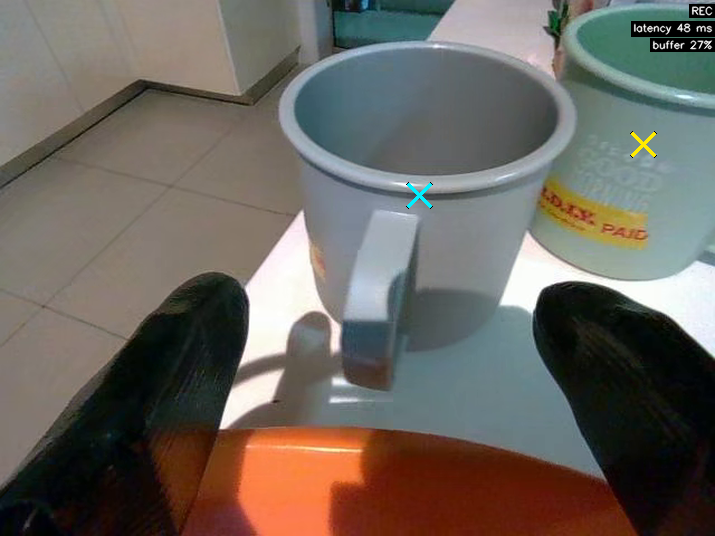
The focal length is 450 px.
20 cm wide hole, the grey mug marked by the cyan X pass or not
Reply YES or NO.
YES
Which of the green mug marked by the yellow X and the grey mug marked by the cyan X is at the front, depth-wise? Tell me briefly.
That's the grey mug.
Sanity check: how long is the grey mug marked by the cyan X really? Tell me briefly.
Estimated 10.4 cm.
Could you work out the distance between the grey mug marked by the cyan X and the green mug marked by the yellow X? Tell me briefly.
Straight line: 8.4 cm.
